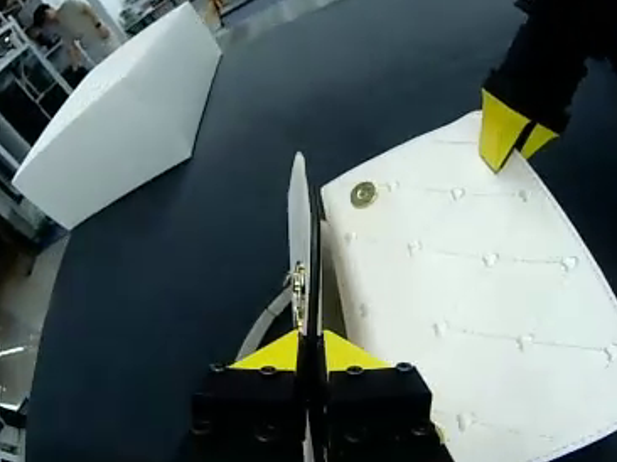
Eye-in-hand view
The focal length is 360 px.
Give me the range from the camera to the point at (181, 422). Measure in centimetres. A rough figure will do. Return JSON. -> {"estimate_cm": 24}
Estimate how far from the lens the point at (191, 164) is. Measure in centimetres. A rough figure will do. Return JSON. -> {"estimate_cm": 45}
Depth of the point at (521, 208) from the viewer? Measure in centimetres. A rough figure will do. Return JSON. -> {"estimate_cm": 16}
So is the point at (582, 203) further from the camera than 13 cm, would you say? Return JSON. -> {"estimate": true}
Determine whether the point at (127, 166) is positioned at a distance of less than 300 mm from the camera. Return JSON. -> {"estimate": false}
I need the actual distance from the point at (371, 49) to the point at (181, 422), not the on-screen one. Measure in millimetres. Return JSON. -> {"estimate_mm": 475}
